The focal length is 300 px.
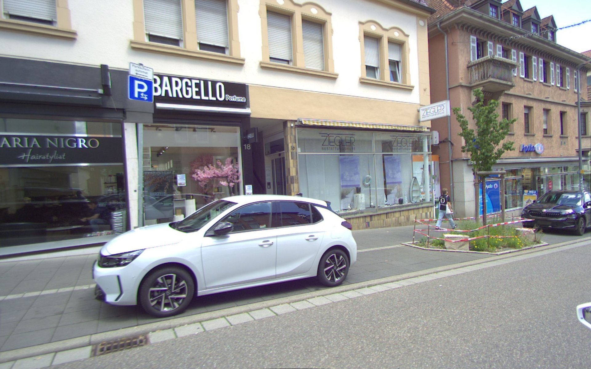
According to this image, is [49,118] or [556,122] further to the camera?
[556,122]

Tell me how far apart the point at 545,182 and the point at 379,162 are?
14.1 meters

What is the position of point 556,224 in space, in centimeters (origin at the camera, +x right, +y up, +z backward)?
(926, -128, -1083)

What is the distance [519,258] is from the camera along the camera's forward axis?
6887 mm

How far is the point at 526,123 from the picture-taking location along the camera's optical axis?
733 inches

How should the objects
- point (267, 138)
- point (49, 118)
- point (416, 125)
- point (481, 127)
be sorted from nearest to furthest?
point (49, 118) < point (481, 127) < point (267, 138) < point (416, 125)

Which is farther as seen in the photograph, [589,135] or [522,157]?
[589,135]

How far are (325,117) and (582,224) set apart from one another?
38.3 ft

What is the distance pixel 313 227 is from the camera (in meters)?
4.84

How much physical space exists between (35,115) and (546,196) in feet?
57.7

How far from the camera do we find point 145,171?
26.1 feet

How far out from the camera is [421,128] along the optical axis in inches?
516

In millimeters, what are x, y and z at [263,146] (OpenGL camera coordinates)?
(-1325, 1491, -11572)

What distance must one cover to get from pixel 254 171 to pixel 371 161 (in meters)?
4.70

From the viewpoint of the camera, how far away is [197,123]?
8676mm

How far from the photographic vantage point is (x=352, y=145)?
12220 millimetres

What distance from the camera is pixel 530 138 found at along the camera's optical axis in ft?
60.7

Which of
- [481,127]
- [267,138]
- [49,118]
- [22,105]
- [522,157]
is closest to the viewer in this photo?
[22,105]

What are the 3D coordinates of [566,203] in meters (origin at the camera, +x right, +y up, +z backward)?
(9.79, -0.59, -11.05)

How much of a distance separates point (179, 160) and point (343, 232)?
393 inches

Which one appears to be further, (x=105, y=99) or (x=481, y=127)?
(x=481, y=127)

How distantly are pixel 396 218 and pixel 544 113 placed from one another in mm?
15232

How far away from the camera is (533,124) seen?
1873 cm
